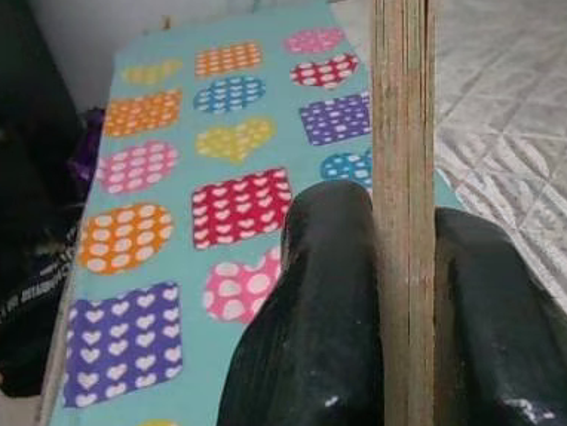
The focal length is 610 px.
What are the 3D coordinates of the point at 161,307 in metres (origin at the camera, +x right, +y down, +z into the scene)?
(-0.129, 0.101, 0.675)

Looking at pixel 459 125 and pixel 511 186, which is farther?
pixel 459 125

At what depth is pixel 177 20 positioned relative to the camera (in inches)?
55.20

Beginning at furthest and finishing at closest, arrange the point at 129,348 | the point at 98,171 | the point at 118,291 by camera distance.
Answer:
1. the point at 98,171
2. the point at 118,291
3. the point at 129,348

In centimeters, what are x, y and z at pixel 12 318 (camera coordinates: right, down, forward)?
(-47.1, 18.4, 113.6)

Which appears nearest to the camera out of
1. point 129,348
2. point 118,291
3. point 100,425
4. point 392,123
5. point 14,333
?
point 392,123

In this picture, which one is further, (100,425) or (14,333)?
(14,333)

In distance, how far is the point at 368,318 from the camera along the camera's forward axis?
6.5cm

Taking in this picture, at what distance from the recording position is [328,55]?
1.127 metres

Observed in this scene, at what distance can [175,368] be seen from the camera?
601mm

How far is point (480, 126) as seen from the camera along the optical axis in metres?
0.830

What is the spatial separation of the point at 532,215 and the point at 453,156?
16.1 centimetres

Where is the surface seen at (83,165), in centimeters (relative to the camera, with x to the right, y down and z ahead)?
(-39.9, -9.7, 127.4)

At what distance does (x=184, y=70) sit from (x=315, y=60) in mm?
256

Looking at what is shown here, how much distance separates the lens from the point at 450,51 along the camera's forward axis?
41.64 inches

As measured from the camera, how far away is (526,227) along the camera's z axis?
2.106 feet

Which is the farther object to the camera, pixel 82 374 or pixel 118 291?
pixel 118 291

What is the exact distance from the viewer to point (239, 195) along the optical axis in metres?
0.813

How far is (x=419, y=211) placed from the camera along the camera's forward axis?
0.080m

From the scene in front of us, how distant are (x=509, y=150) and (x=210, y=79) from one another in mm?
590

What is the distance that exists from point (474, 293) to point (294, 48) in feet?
3.829

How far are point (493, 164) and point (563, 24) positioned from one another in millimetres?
489
